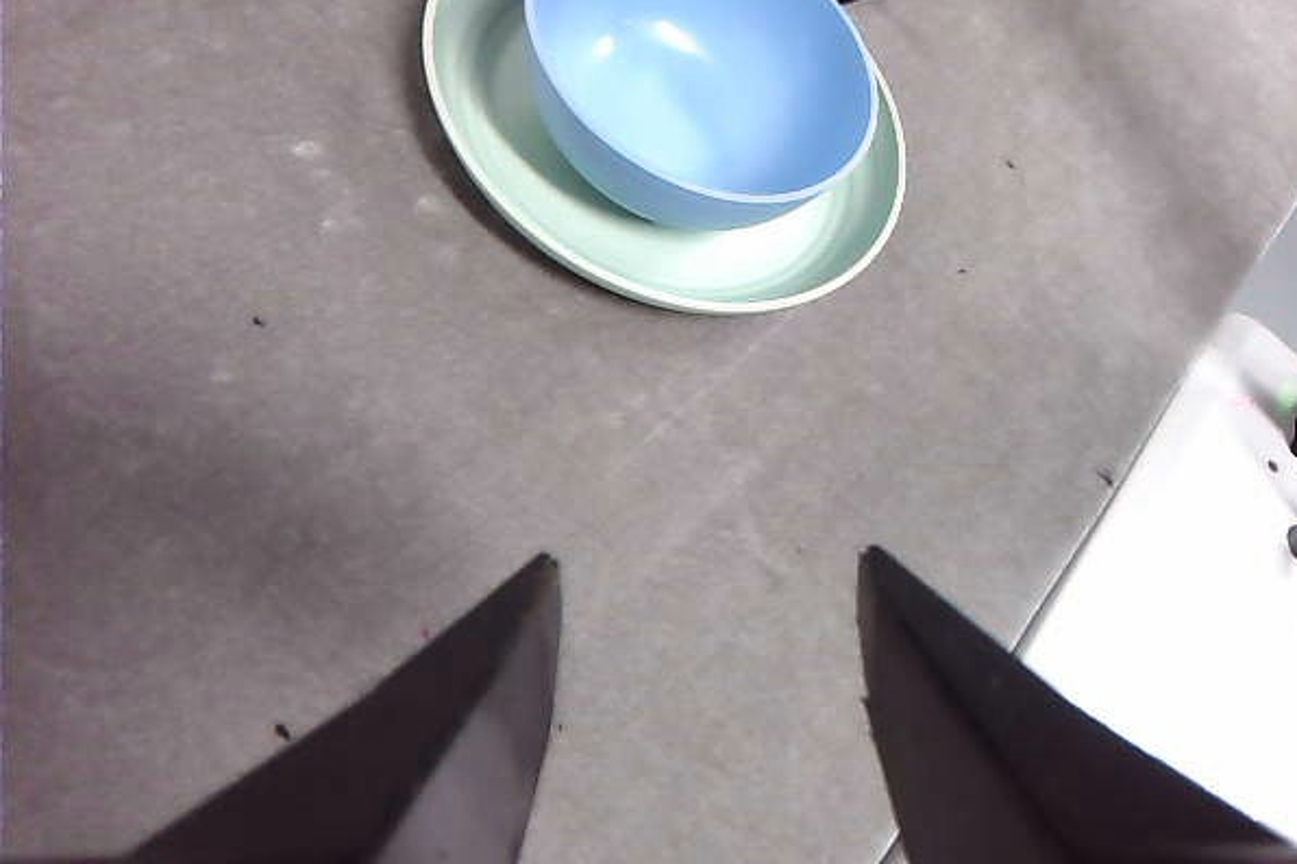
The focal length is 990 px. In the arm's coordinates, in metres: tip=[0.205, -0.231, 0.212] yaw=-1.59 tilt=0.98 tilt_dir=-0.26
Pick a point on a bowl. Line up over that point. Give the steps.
Bowl: pixel (697, 59)
Spot straight below the gripper: (493, 810)
Error right in the image ≈ 0.050 m
Error up in the image ≈ 0.295 m
Image right, in the arm's axes = (cos(yaw), sin(yaw)) = (cos(-1.59), sin(-1.59)) = (-0.019, -1.000)
Image up, in the arm's axes = (-sin(yaw), cos(yaw)) = (1.000, -0.019)
Move = error right · image right + error up · image up = 0.050 · (-0.019, -1.000) + 0.295 · (1.000, -0.019) = (0.294, -0.056) m
New position = tip + move = (0.205, -0.231) + (0.294, -0.056) = (0.499, -0.287) m
Distance to move = √(0.294² + (-0.056)²) = 0.299 m
Lined up before the move (within 0.02 m)? 0.299 ≥ 0.02, so no
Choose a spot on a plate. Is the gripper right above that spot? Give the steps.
Plate: pixel (468, 103)
Spot straight below the gripper: (493, 810)
Error right in the image ≈ -0.040 m
Error up in the image ≈ 0.229 m
Image right, in the arm's axes = (cos(yaw), sin(yaw)) = (cos(-1.59), sin(-1.59)) = (-0.019, -1.000)
Image up, in the arm's axes = (-sin(yaw), cos(yaw)) = (1.000, -0.019)
Move = error right · image right + error up · image up = -0.040 · (-0.019, -1.000) + 0.229 · (1.000, -0.019) = (0.230, 0.036) m
New position = tip + move = (0.205, -0.231) + (0.230, 0.036) = (0.435, -0.195) m
Distance to move = √(0.230² + 0.036²) = 0.233 m
Lined up (within 0.02 m)? 0.233 ≥ 0.02, so no
